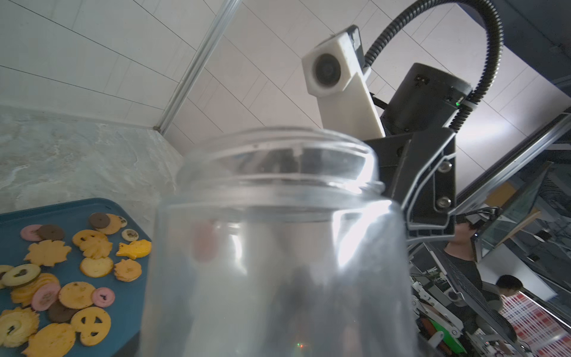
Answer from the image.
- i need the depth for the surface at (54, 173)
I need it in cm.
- ~39.0 centimeters.
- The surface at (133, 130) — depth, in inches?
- ~26.4 inches.
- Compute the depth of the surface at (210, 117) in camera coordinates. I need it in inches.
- ~32.2 inches.
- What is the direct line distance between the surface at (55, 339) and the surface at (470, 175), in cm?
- ~105.9 centimeters.
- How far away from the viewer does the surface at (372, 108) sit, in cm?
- ~16.0 centimeters.
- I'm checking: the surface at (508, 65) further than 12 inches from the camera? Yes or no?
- Yes.
